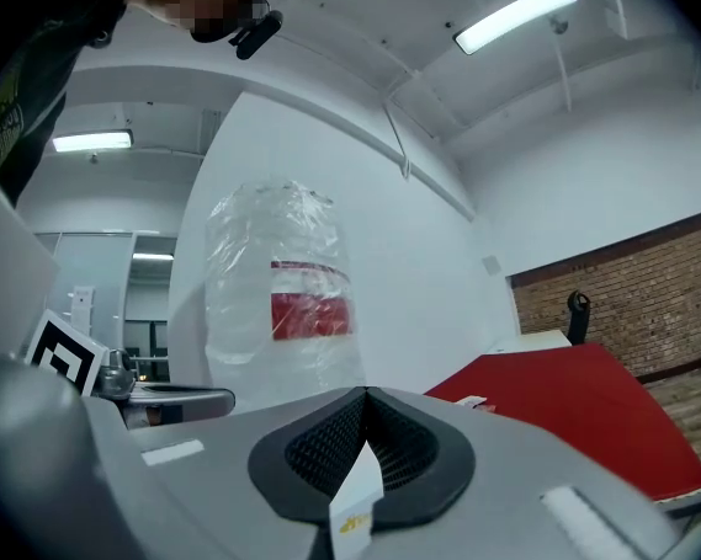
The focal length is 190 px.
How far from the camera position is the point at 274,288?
21.2 centimetres

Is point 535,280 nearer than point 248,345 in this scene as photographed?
No

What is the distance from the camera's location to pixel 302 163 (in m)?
0.628

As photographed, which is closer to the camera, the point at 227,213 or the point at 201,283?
the point at 227,213

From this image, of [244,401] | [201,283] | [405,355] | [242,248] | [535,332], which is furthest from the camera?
[535,332]

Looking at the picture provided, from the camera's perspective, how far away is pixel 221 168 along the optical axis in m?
0.458

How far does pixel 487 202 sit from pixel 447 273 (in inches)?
50.10

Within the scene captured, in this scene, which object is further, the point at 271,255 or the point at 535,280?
the point at 535,280

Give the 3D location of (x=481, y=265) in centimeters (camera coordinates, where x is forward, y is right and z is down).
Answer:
(143.1, 115.8, -14.4)

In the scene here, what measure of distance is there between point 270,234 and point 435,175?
1449mm

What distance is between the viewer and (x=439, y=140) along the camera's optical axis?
1.584 metres

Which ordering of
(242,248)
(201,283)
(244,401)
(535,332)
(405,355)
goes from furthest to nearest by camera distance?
(535,332) → (405,355) → (201,283) → (242,248) → (244,401)

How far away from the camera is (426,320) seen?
0.773 m

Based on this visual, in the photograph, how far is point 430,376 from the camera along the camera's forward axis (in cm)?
69.5

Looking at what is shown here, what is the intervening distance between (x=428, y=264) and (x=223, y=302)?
0.891 m

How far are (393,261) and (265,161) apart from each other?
59.7cm

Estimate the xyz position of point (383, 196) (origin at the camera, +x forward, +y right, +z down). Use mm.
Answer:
(844, 154, -403)

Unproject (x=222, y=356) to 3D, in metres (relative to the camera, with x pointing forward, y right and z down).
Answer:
(0.195, -0.158, 0.090)

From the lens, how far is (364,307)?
0.604 metres

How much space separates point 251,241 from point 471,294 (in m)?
1.327

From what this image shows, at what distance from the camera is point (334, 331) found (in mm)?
233

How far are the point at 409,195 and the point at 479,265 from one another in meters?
0.962

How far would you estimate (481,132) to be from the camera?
1380 mm
